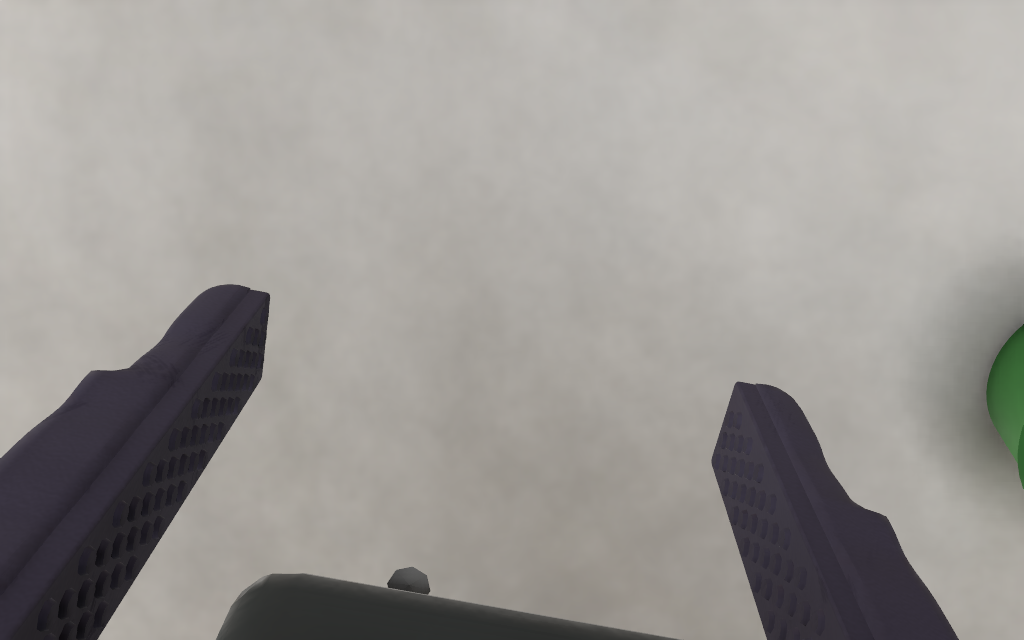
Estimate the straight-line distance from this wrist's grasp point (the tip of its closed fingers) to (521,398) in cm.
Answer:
29.4

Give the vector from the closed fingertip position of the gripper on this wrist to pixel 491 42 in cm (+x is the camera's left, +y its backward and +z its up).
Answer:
(0.6, -23.1, 12.6)

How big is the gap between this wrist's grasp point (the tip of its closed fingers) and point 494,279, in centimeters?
27.2

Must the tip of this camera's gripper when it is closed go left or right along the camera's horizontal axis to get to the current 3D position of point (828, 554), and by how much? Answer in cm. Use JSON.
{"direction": "right", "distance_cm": 4.2}

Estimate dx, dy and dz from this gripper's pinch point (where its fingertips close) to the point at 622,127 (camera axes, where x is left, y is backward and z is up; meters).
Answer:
(-0.050, -0.242, 0.093)

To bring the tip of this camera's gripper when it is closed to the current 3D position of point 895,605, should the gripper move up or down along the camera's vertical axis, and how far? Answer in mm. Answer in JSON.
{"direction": "down", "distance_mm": 23}

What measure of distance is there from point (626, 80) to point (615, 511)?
213mm

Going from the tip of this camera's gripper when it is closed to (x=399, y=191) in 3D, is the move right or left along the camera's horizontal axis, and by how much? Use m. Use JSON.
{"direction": "left", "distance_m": 0.047}

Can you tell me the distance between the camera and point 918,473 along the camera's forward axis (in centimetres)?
46.9

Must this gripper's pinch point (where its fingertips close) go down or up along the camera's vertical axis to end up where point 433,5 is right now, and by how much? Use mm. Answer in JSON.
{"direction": "up", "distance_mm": 140}

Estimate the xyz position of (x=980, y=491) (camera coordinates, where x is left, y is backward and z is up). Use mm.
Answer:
(-231, -472, -84)

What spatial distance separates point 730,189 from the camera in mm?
419

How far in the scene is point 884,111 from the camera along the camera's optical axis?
405mm

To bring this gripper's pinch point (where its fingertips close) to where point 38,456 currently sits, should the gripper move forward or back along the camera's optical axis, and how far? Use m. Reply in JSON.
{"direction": "back", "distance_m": 0.062}

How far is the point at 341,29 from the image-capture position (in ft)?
1.309

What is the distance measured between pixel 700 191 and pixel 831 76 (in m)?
0.071

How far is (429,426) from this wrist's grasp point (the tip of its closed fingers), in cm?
30.5

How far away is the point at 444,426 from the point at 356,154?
0.453ft

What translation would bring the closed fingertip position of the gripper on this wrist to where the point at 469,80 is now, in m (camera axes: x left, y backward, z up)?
(0.015, -0.237, 0.112)

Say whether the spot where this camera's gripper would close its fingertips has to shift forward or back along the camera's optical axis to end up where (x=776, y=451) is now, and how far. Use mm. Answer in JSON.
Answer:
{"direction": "back", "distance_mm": 24}
